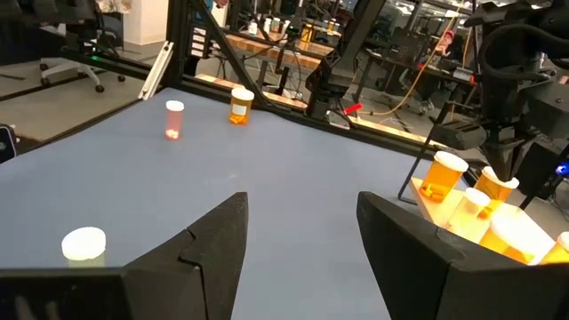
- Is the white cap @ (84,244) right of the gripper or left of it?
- Left.
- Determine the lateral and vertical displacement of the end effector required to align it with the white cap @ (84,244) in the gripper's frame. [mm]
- 153 millimetres left; 75 millimetres down.
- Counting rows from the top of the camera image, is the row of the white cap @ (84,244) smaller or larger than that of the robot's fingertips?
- Larger.
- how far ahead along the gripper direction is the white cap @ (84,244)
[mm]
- 75 millimetres.
